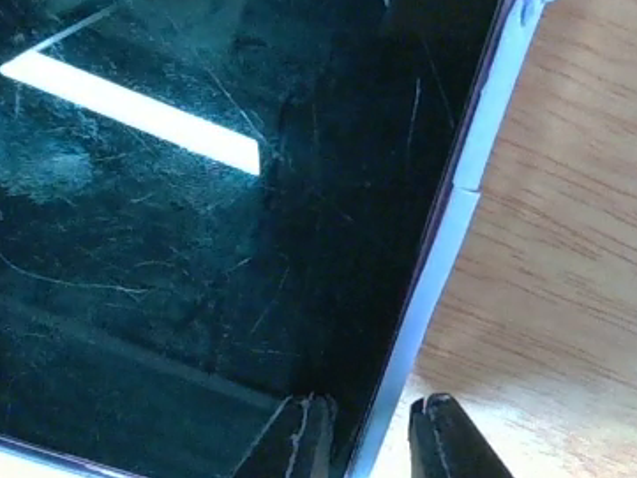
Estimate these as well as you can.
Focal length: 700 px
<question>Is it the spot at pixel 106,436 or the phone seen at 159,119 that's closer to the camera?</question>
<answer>the phone seen at 159,119</answer>
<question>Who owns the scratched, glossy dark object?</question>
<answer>The photo can't tell us that.</answer>
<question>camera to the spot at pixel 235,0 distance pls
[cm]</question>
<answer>8 centimeters</answer>
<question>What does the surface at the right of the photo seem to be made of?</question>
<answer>It looks like wood, or something with a wood-grain finish.</answer>
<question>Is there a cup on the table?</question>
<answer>No, there isn't one in view.</answer>
